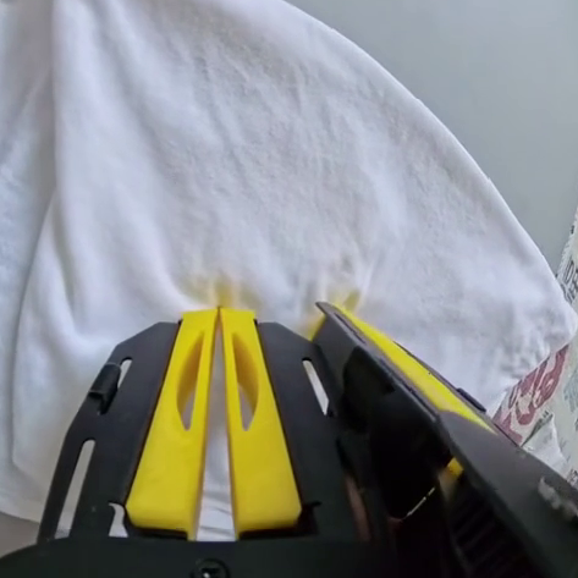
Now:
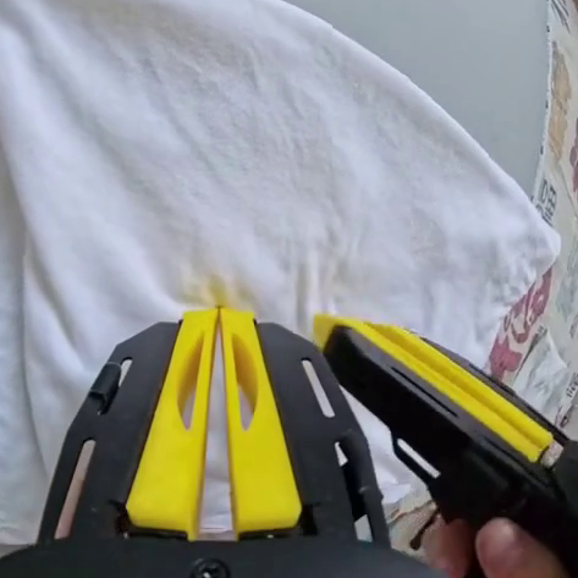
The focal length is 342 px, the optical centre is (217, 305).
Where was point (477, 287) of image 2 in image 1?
[486, 350]
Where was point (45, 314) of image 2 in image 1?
[52, 270]
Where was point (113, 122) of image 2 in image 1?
[158, 107]
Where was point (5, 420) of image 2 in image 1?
out of view
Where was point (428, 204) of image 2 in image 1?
[448, 253]
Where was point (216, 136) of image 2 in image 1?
[251, 140]
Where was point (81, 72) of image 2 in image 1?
[139, 57]
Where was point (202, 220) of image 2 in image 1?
[221, 216]
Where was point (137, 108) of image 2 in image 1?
[183, 99]
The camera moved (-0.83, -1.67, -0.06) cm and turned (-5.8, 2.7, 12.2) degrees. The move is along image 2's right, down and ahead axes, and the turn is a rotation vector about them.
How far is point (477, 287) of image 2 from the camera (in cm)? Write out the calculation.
In image 1: (486, 350)
Lens distortion: too large to triangulate
Depth by eye: about 22.1 cm
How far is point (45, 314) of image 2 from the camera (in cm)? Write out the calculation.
In image 1: (52, 270)
Lens distortion: too large to triangulate
Depth by eye: about 13.5 cm
